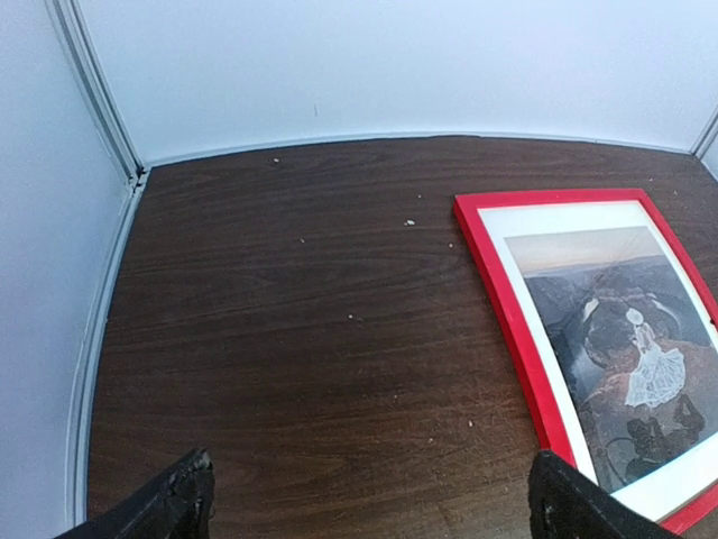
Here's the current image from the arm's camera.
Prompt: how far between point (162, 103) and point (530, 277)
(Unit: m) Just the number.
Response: 0.545

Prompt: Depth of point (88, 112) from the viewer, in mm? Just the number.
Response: 390

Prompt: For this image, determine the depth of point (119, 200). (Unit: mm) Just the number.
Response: 480

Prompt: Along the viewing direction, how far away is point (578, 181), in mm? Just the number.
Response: 509

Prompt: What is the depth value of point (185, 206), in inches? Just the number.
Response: 17.8

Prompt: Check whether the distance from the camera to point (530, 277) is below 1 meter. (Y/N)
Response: Y.

